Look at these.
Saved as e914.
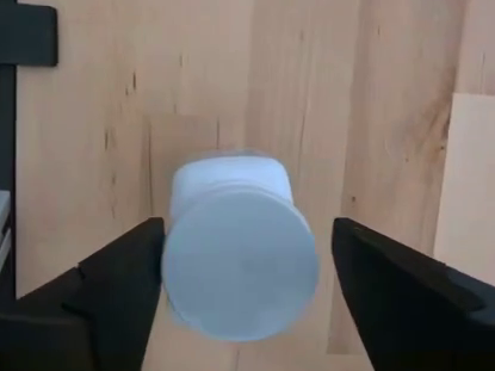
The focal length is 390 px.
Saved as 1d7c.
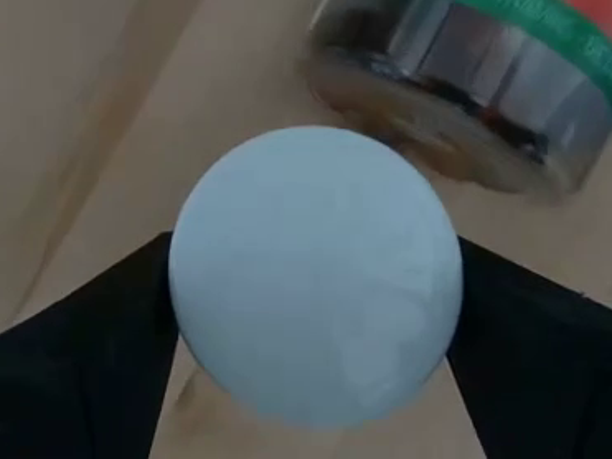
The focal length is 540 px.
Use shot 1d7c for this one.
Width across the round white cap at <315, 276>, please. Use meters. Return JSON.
{"estimate_m": 0.048}

